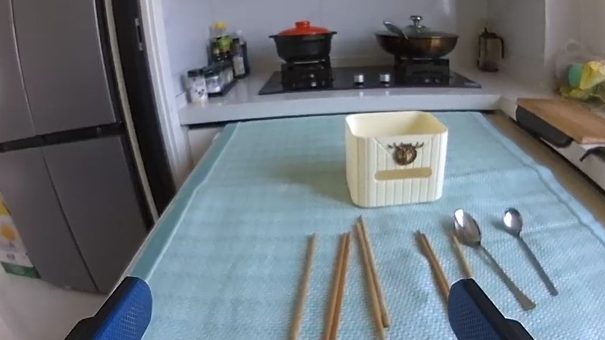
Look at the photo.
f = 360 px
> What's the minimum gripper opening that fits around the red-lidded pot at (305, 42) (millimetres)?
My estimate is 205 millimetres.
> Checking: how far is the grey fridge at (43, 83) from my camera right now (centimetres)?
Estimated at 99 centimetres.
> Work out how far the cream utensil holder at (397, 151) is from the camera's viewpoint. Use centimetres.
Around 54 centimetres.
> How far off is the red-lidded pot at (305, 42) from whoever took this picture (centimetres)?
Roughly 118 centimetres from the viewpoint.
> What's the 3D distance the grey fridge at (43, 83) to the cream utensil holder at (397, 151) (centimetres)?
Looks like 119 centimetres.
